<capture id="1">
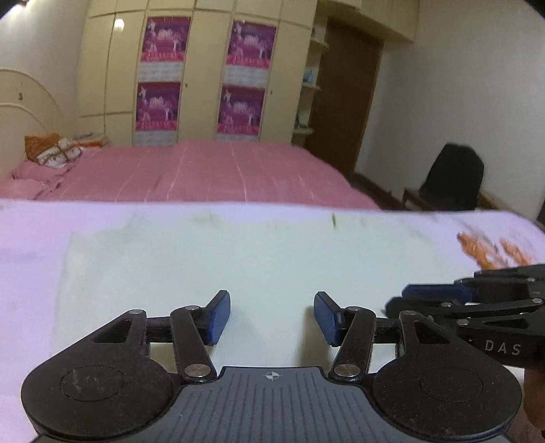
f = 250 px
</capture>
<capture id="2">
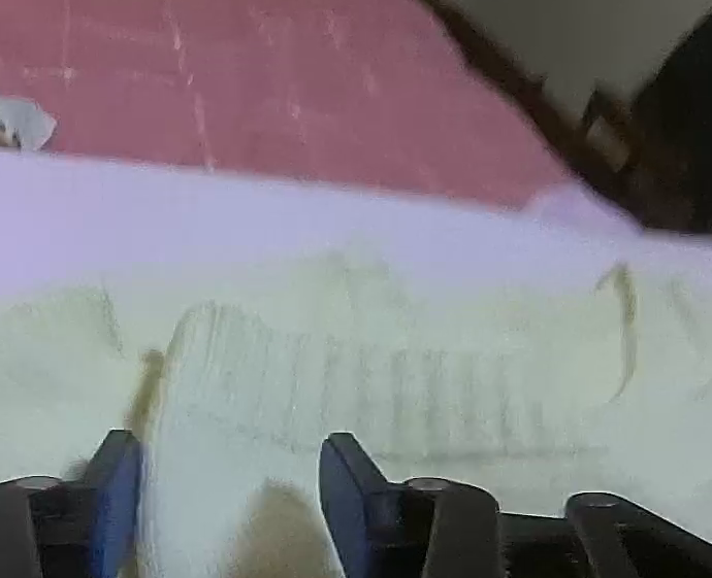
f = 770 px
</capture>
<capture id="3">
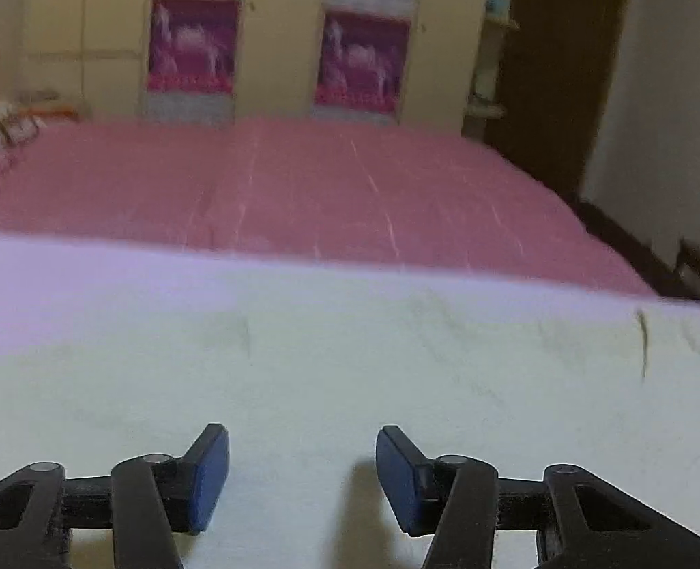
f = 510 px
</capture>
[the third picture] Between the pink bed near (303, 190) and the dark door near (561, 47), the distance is 2.64 m.
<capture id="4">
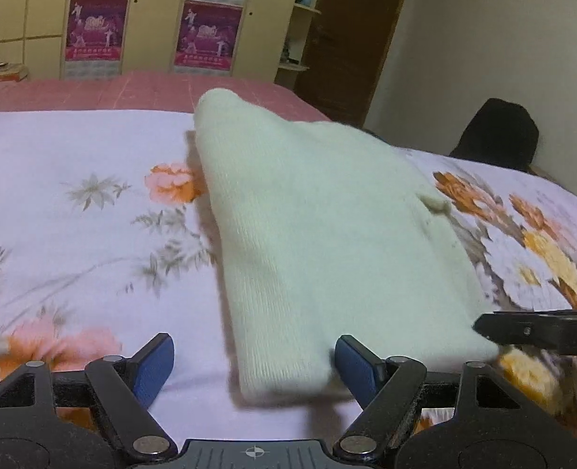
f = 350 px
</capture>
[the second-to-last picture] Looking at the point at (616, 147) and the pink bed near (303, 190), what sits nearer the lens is the pink bed near (303, 190).
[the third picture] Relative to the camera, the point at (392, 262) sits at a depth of 0.90 m.
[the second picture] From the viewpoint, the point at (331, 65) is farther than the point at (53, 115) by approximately 0.39 m.
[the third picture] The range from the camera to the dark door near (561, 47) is 2.87 m.
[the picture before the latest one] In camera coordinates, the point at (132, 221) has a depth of 0.98 m.
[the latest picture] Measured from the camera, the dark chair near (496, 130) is 2.13 m away.
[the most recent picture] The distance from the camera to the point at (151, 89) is 1.47 m.
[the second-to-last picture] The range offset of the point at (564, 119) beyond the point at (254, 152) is 1.81 m.
